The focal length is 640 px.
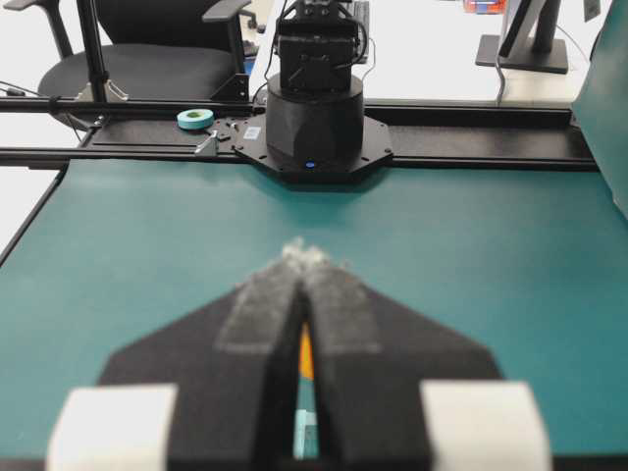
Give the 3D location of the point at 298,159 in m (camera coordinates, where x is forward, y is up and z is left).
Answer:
(0.543, 0.073, 0.010)

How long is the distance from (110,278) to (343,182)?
0.209m

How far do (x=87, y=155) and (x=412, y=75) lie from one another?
0.411 meters

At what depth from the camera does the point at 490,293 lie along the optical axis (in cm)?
43.0

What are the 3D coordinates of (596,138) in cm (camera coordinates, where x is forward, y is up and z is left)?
(55.3, 9.2, -24.8)

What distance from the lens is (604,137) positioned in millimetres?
535

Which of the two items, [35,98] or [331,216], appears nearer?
[331,216]

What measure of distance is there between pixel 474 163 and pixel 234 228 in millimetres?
224

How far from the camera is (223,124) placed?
638mm

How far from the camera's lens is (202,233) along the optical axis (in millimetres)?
494

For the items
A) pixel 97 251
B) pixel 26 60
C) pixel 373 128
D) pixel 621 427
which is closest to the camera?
pixel 621 427

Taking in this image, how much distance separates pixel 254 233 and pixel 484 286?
175 mm

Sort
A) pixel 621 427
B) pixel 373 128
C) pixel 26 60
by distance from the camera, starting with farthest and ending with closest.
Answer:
1. pixel 26 60
2. pixel 373 128
3. pixel 621 427

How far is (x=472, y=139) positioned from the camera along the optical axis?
0.607 metres

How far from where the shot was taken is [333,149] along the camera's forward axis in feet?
1.764

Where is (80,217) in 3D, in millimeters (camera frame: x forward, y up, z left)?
(515, 22, 185)

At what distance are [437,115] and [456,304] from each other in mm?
275

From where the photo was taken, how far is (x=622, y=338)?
1.292ft

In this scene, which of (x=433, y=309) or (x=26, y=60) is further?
(x=26, y=60)

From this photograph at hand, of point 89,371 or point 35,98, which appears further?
point 35,98

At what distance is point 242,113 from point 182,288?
26.3 centimetres

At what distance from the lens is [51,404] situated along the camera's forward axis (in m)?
0.359

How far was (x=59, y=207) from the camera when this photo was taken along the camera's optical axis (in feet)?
1.728
